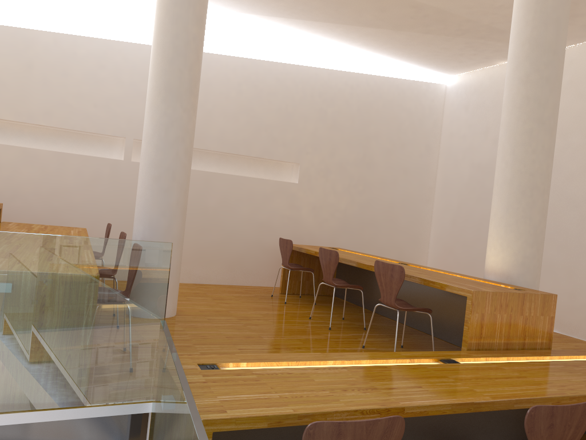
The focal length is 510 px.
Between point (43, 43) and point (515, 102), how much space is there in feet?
15.6

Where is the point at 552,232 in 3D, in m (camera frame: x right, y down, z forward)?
(2.89, 0.14, 5.66)

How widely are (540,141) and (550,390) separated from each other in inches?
85.0

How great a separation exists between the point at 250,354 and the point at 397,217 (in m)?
5.08

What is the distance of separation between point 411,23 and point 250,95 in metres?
2.09

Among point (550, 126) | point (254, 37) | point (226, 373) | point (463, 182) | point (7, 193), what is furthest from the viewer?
point (463, 182)

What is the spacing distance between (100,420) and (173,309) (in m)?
1.74

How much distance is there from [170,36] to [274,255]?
3.24 metres

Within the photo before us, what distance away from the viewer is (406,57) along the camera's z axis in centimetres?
682

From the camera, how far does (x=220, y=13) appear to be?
597 centimetres

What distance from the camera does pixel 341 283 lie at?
4.80 metres

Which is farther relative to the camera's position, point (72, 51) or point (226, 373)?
point (72, 51)

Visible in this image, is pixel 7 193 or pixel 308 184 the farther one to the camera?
pixel 308 184

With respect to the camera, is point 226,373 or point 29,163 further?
point 29,163

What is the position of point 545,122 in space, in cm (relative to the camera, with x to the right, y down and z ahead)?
(198, -77, 398)

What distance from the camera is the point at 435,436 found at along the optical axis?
310 centimetres

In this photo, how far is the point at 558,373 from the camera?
9.44 ft

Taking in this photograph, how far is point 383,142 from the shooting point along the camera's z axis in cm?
717

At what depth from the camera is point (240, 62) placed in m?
6.30

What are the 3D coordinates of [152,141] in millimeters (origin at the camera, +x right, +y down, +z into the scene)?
(-1149, -639, 4152)

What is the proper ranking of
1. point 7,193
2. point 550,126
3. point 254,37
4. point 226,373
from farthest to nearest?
point 254,37, point 7,193, point 550,126, point 226,373

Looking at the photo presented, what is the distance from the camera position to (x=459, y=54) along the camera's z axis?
6.41 meters

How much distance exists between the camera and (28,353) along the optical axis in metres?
2.19
